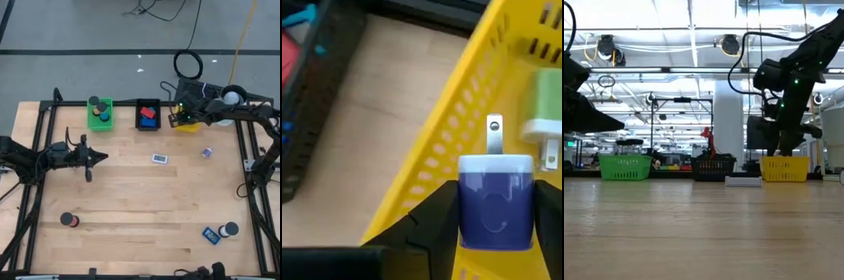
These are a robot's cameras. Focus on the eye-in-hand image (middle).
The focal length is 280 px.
What's the depth of the blue plug @ <496, 199> in this frame?
Answer:
About 0.099 meters.
Work out whether point <438, 95> or point <530, 116> is the more distant one.
Answer:
Point <438, 95>.
Distance between the blue plug @ <496, 199> and point <398, 84> please
Answer:
About 0.114 meters.
Depth to point <528, 4>, please.
Answer:
About 0.123 meters.
